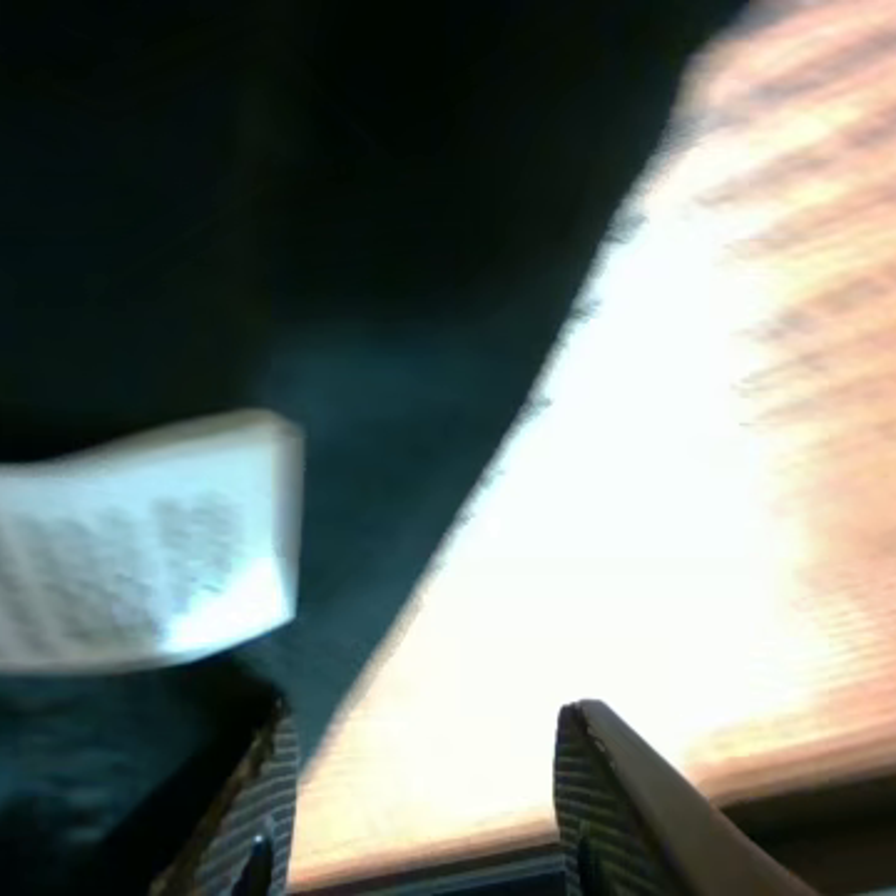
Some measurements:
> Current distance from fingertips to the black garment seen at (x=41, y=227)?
69mm, roughly.
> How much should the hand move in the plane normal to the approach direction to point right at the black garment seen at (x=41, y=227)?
The gripper should go 37mm to the left and 58mm up.
